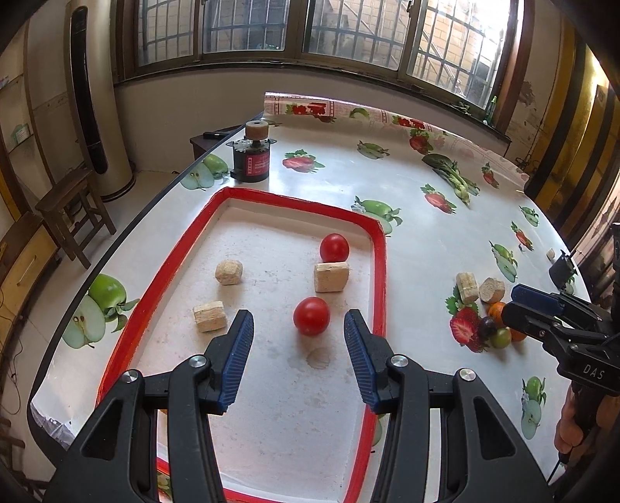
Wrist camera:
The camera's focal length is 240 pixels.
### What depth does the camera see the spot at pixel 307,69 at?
1016 mm

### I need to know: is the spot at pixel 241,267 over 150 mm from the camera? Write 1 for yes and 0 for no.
1

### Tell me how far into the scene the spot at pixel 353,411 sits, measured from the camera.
162 mm

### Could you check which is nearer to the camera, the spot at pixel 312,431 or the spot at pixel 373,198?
the spot at pixel 312,431

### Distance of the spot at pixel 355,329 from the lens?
101 mm

